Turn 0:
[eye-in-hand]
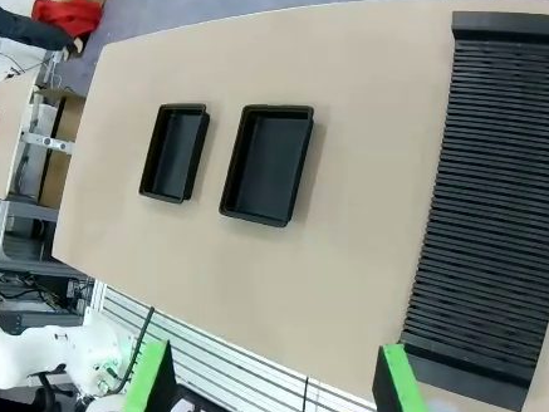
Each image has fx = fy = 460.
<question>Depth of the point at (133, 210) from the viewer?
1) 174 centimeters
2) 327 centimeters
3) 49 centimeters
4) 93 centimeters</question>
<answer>4</answer>
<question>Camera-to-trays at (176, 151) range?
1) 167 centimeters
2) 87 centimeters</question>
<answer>2</answer>
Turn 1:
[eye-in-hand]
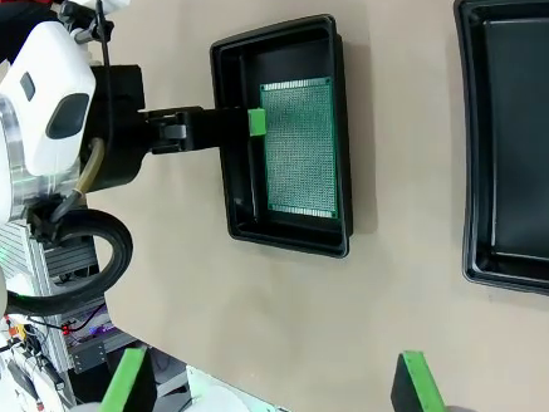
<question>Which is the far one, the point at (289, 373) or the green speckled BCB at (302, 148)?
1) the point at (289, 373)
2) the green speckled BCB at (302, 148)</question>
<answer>1</answer>
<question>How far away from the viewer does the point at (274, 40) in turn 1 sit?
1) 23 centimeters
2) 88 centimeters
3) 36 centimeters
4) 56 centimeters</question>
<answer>3</answer>
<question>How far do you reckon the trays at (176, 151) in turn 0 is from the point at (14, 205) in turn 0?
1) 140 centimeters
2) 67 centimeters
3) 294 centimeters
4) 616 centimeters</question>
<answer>1</answer>
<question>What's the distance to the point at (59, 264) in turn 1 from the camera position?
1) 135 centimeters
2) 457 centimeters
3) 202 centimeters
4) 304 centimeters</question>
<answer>3</answer>
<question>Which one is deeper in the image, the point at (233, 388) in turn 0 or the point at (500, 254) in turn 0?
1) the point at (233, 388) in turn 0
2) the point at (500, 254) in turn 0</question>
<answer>1</answer>
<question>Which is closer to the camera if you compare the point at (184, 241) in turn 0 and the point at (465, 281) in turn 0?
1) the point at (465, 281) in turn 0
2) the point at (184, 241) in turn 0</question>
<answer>1</answer>
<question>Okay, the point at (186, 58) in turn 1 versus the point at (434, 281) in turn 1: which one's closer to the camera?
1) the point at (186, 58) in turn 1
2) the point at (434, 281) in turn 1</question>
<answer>2</answer>
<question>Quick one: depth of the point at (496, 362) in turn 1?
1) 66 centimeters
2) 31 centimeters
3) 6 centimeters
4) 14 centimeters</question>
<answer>2</answer>
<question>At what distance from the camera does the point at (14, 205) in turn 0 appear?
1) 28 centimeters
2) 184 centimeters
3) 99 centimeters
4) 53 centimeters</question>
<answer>2</answer>
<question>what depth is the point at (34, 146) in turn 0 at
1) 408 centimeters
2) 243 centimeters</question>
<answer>2</answer>
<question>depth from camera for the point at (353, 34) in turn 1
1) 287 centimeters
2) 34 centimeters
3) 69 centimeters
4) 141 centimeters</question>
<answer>2</answer>
